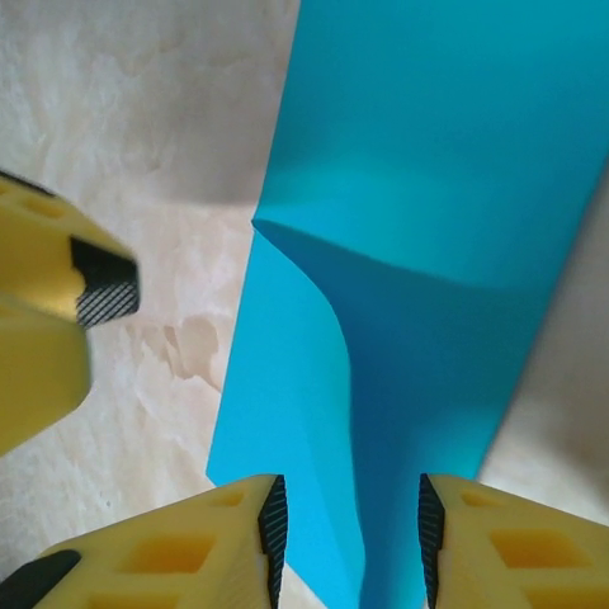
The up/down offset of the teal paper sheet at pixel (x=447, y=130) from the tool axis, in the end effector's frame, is 6 centimetres up.
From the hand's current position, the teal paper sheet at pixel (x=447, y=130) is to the right.
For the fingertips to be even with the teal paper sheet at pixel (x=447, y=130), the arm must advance 5 centimetres.
